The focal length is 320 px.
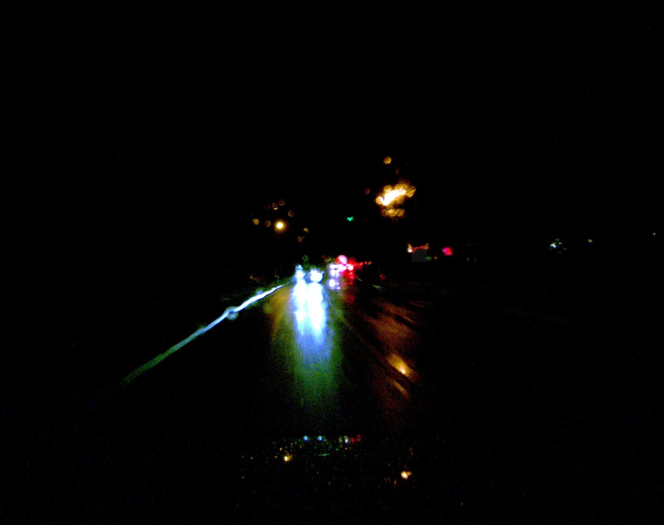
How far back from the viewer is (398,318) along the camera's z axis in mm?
13126

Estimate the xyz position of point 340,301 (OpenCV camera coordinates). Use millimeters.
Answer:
(526, 2524, 20901)

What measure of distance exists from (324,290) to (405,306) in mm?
16244

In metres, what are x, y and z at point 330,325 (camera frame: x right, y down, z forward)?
(-0.07, 2.32, 12.02)

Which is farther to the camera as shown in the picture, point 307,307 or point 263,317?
point 307,307

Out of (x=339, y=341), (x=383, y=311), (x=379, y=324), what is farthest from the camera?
(x=383, y=311)

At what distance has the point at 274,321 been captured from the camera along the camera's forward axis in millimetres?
10015

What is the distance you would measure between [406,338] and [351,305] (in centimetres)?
944

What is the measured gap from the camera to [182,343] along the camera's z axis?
21.9 feet

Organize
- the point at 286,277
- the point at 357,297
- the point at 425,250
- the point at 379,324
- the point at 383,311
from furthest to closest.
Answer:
1. the point at 425,250
2. the point at 286,277
3. the point at 357,297
4. the point at 383,311
5. the point at 379,324

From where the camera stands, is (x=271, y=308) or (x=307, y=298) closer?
(x=271, y=308)

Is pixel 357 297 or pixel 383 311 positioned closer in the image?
pixel 383 311

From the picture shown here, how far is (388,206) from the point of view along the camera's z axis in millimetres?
23084

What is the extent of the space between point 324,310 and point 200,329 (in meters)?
8.89

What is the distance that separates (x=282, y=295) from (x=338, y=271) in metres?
58.8

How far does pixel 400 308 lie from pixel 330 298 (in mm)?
7356

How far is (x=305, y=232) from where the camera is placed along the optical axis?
55.0m

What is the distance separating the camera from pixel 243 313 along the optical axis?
40.6 feet

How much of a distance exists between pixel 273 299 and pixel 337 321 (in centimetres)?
556

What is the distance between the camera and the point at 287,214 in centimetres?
5805

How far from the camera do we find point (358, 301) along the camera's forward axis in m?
20.4

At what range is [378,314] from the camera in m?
14.6

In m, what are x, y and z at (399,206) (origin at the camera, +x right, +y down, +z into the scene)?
(4.55, -3.78, 23.03)
